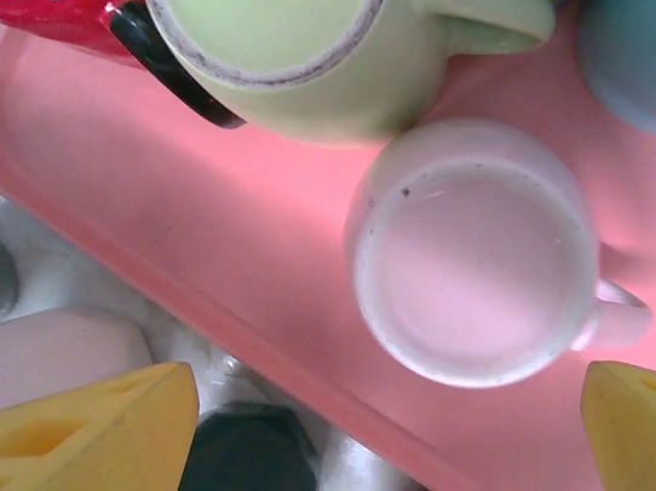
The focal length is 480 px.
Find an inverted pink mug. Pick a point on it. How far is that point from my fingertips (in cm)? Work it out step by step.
Where the fingertips would meet: pixel (390, 385), depth ≈ 9.3 cm
Inverted pink mug: pixel (472, 275), depth ≈ 11.4 cm
Ahead = object depth − fingertip depth = 11.4 − 9.3 = 2.1 cm
Right of the fingertips ≈ 2.0 cm
Down from the fingertips ≈ -1.9 cm
Straight-line distance = √(ahead² + right² + down²) = √(2.1² + 2.0² + (-1.9)²) = 3.5 cm
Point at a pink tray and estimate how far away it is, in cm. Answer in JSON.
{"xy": [243, 261], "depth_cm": 22.1}
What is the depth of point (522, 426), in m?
0.214
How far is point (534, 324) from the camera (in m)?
0.114
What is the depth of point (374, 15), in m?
0.102
